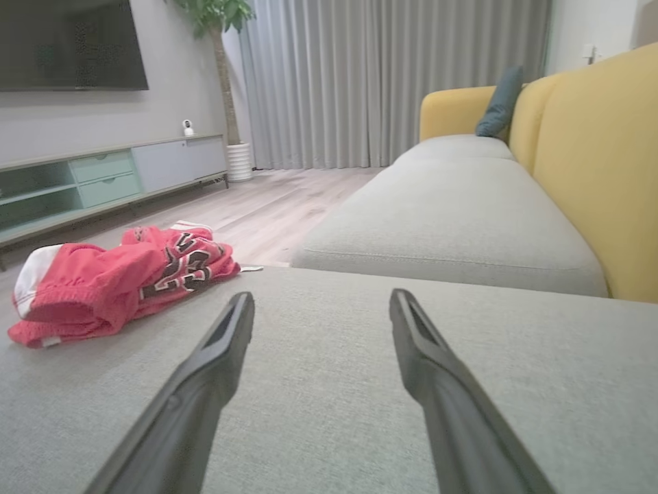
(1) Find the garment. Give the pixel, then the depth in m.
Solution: x=118, y=281, 0.3 metres
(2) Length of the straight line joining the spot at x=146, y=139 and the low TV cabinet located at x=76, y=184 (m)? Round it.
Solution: About 0.9 metres.
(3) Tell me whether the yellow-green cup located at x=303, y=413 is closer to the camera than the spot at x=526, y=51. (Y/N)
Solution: This image doesn't seem to have a yellow-green cup in it.
